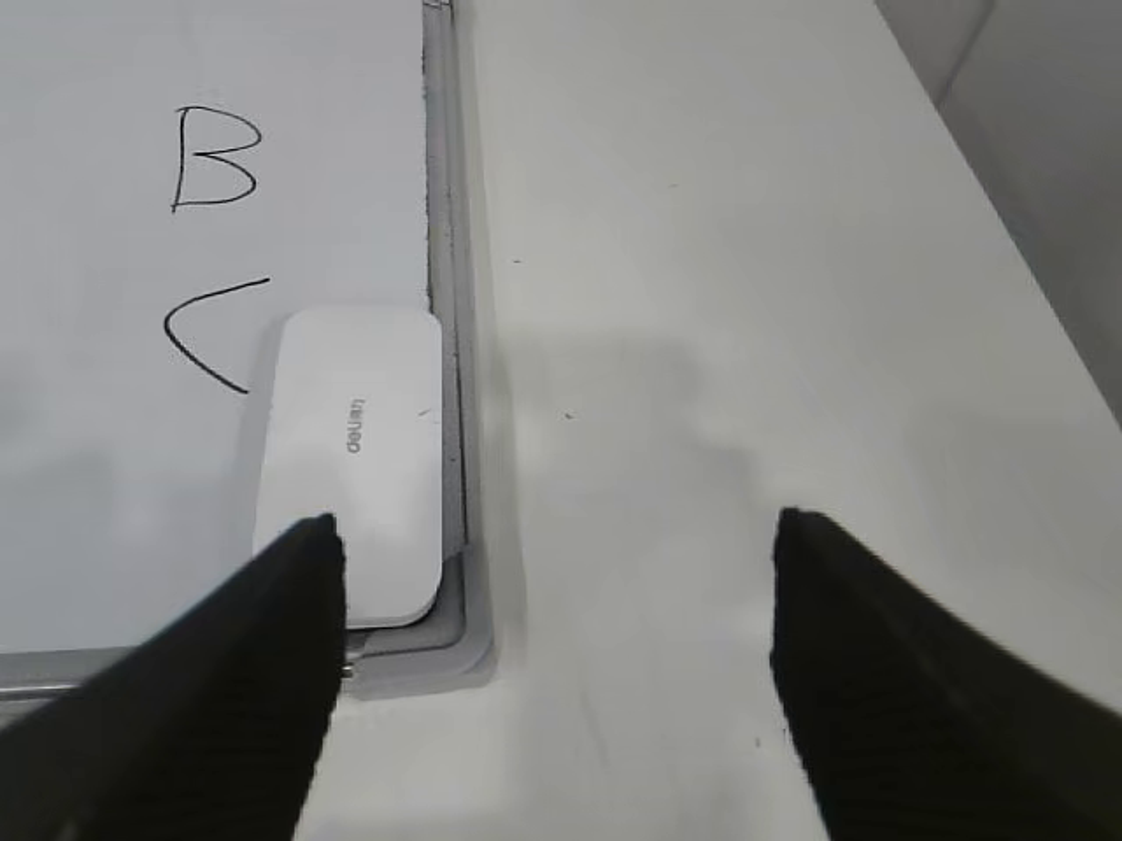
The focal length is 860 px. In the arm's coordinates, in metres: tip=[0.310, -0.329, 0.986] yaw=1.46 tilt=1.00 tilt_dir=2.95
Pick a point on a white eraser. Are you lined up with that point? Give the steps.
White eraser: at (353, 438)
Where the gripper would land if it went straight down: (473, 788)
Gap right in the picture ≈ -0.049 m
Gap up in the picture ≈ 0.108 m
Picture right, in the arm's axes = (cos(yaw), sin(yaw)) = (cos(1.46), sin(1.46)) = (0.111, 0.994)
Picture up, in the arm's axes = (-sin(yaw), cos(yaw)) = (-0.994, 0.111)
Move = gap right × picture right + gap up × picture up = -0.049 × (0.111, 0.994) + 0.108 × (-0.994, 0.111) = (-0.113, -0.037) m
Target = tip + move = (0.310, -0.329) + (-0.113, -0.037) = (0.197, -0.366) m
Length of the move = √((-0.113)² + (-0.037)²) = 0.119 m
Lined up (within 0.02 m)? 0.119 ≥ 0.02, so no
